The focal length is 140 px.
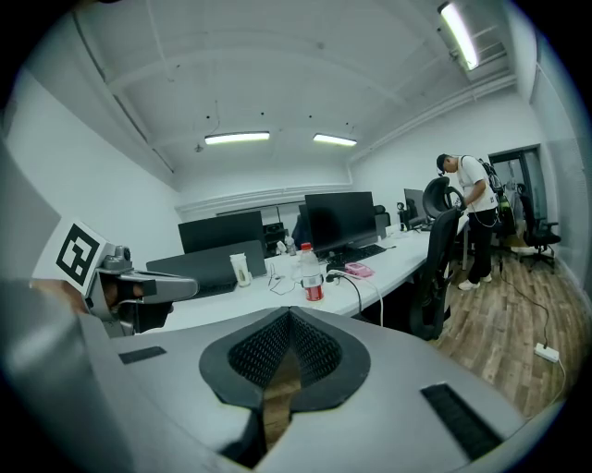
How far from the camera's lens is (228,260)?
0.83 m

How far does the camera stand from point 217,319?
18.05 inches

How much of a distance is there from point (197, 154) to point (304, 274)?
401.3 centimetres

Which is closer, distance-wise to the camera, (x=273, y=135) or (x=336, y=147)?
(x=273, y=135)

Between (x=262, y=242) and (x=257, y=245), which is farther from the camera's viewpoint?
(x=262, y=242)

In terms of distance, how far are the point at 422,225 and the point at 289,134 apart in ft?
10.71

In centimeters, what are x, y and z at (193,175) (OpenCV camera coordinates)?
(-253.5, -159.3, 294.7)

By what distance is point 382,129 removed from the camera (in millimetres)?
2721

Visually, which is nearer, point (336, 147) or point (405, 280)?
point (405, 280)

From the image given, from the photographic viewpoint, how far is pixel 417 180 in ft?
7.83

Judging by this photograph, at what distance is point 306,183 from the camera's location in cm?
367.7

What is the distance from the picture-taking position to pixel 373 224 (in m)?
1.03

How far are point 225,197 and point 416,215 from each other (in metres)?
3.60

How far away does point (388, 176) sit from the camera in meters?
2.97

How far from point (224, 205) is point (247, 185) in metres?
0.77

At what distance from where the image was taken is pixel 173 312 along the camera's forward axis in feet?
1.67

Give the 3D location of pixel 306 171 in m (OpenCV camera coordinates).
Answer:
(0.368, -1.843, 3.663)

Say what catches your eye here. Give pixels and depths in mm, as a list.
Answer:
- bottle (313, 272): 428 mm
